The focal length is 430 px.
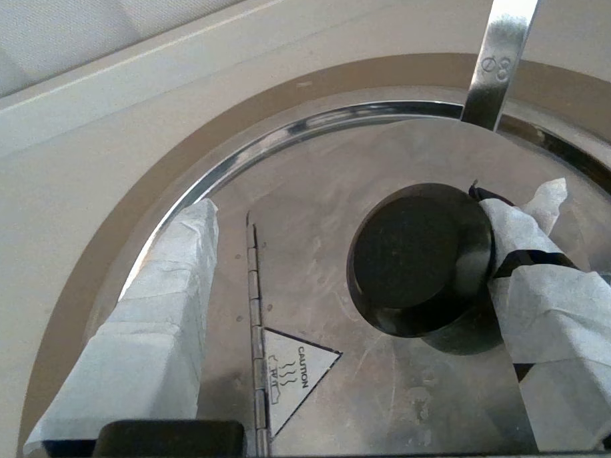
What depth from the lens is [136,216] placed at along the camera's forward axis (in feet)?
0.71

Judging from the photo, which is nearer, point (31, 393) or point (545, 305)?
point (545, 305)

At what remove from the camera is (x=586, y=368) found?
69mm

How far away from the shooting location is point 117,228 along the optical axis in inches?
8.54

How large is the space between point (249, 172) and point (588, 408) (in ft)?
0.59

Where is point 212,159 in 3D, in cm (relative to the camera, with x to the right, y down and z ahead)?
(-4.8, -3.6, 22.1)

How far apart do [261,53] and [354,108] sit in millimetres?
90

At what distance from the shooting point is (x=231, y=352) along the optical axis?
0.17m

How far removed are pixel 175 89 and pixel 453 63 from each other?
16.8 centimetres

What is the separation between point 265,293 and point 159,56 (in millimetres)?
168

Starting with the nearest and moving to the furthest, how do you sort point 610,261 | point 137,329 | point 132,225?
point 137,329 < point 610,261 < point 132,225

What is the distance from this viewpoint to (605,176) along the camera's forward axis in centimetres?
16.7

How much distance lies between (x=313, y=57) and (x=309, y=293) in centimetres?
15.3

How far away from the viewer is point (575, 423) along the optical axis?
0.233 feet

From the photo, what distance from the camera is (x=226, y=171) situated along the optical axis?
21.7 cm

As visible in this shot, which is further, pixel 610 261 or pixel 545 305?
pixel 610 261

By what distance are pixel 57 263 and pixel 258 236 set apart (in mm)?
109

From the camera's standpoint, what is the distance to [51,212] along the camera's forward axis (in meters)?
0.24

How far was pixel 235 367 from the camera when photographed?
0.551ft

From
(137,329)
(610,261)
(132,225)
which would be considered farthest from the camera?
(132,225)

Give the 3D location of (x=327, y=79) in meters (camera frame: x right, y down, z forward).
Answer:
(0.012, -0.081, 0.233)

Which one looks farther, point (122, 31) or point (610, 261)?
point (122, 31)

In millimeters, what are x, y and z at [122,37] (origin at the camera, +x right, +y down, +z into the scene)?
(-115, -121, 269)
